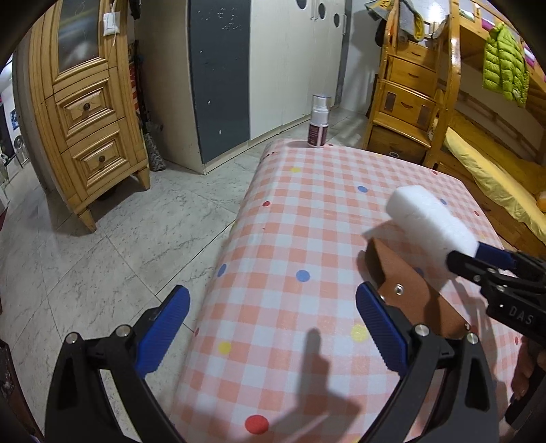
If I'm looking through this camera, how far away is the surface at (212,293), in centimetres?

Approximately 17.8 cm

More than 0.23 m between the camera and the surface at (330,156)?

Yep

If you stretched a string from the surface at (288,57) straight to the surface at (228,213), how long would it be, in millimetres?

Approximately 1139 mm

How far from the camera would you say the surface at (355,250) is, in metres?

Approximately 0.189 m

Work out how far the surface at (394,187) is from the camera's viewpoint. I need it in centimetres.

Approximately 27.3 cm

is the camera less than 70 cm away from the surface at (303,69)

Nope

